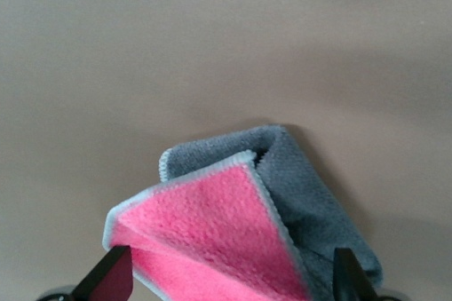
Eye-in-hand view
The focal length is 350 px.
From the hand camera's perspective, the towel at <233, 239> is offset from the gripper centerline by 0.9 cm up.
